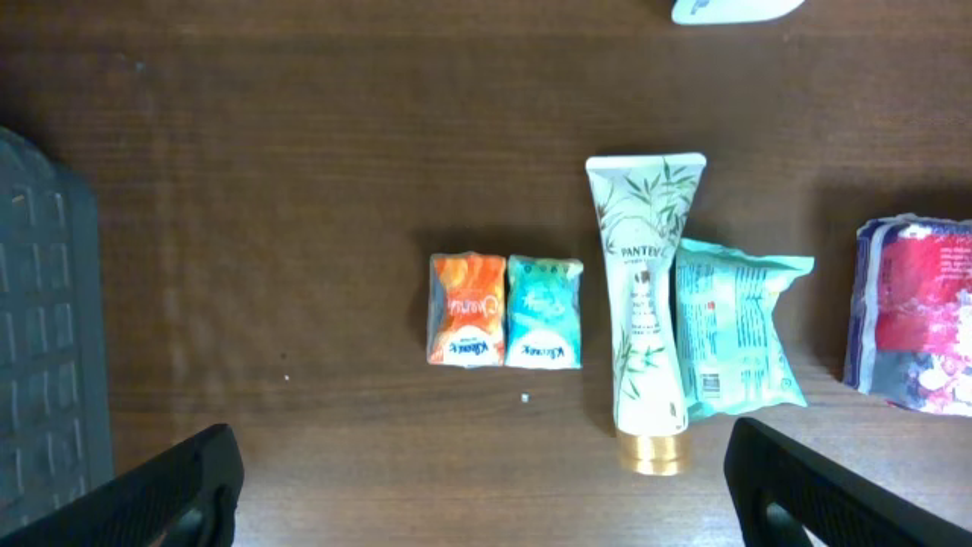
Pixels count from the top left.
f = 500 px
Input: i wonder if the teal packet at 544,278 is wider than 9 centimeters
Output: no
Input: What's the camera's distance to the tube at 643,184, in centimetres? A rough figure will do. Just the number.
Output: 32
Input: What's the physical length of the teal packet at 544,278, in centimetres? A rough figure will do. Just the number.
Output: 7
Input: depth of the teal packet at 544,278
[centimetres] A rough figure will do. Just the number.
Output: 33
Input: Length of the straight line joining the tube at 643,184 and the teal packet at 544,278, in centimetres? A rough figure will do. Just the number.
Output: 9
